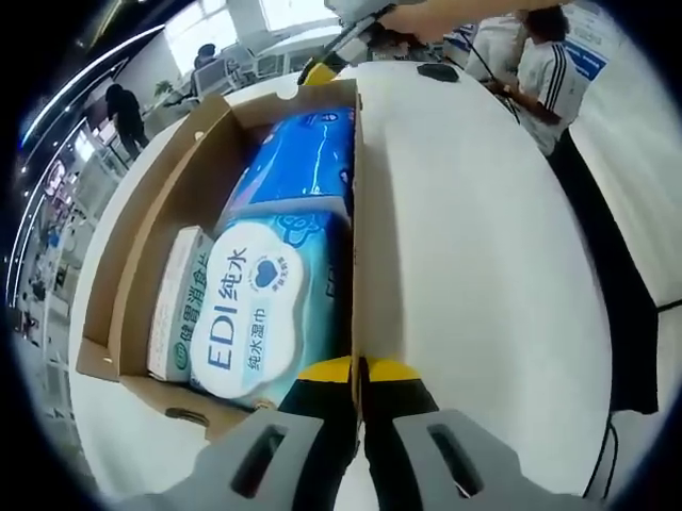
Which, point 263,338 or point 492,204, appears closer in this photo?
point 263,338

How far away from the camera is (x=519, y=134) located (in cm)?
25.6

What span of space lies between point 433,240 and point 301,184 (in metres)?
0.119

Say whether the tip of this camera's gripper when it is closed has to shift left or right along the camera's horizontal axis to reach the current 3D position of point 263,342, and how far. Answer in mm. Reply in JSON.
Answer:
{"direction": "left", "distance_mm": 44}

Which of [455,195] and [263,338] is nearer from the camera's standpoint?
[263,338]

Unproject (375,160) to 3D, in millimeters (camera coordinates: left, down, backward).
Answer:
(-25, -116, -243)

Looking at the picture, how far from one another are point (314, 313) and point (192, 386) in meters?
0.106

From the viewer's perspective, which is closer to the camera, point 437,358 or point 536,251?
point 437,358

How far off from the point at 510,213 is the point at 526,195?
4.9cm

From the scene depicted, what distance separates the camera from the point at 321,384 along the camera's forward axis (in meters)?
0.077

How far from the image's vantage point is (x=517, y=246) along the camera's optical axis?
175 millimetres

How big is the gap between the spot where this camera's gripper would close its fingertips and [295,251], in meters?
0.063

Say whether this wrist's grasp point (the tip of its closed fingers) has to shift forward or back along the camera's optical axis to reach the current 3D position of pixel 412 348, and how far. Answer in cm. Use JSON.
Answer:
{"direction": "forward", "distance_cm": 2.7}

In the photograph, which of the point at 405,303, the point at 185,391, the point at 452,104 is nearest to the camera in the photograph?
the point at 185,391

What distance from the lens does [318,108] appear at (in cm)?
20.4

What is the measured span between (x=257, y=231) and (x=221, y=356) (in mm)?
80

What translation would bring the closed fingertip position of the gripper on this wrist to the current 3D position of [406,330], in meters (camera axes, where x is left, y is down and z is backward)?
(-0.041, 0.002, -0.034)

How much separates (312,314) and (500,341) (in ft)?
0.472

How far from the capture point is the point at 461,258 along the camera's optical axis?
17.8 centimetres

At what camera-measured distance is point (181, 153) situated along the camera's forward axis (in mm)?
236

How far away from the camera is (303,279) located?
0.118m

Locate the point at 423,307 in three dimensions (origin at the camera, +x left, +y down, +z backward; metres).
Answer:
(-0.053, 0.036, -0.164)

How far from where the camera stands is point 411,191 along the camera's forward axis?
21.6 cm

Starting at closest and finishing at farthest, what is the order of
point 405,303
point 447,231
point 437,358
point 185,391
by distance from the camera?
point 185,391
point 437,358
point 405,303
point 447,231

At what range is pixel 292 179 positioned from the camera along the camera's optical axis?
0.509 ft

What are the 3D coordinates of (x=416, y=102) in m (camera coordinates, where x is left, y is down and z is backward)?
(-0.107, -0.271, -0.309)

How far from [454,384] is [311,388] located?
4.52 inches
